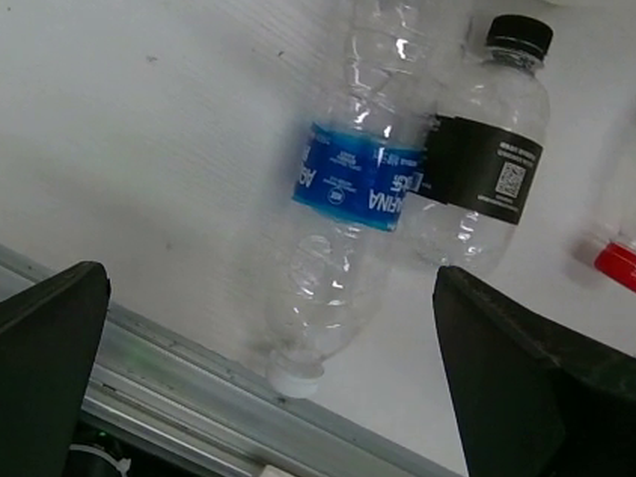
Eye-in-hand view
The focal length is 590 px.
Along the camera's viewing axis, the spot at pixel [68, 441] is 0.13 meters out.
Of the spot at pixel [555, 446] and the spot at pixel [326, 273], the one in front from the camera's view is the spot at pixel [555, 446].
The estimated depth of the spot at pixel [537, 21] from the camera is 0.30 meters.
